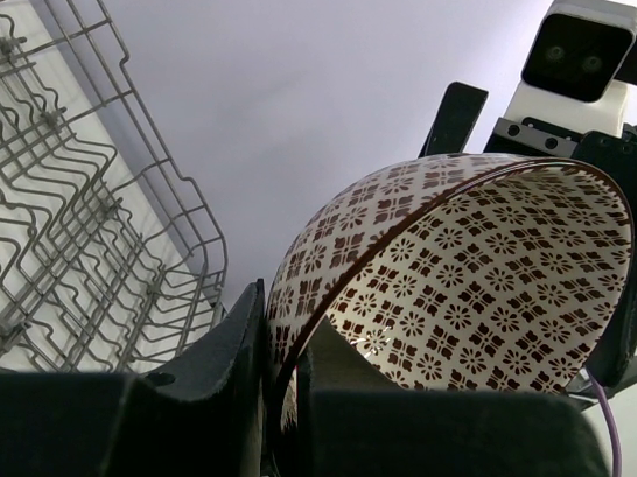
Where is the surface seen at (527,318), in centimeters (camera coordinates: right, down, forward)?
(7.7, 3.0, 16.9)

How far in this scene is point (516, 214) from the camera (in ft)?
0.498

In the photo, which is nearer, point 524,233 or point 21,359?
point 524,233

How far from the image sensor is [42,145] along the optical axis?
1.625ft

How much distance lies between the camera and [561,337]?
0.539 ft

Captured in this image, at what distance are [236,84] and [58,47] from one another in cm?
23.2

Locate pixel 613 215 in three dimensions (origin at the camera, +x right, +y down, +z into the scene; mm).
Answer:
(87, -7, 137)

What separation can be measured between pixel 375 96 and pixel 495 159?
595 mm

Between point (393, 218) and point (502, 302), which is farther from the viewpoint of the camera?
point (502, 302)

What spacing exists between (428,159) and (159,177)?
0.622 metres

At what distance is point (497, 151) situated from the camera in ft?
0.816

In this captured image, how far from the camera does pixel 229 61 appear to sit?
64.0 centimetres

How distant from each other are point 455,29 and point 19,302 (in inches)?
24.37

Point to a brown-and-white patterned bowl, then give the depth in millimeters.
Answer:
[457, 275], 172 millimeters

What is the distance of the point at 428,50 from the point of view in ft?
2.118

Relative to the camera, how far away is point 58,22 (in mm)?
562

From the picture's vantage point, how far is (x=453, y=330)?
0.176 m

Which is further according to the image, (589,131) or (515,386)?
(589,131)
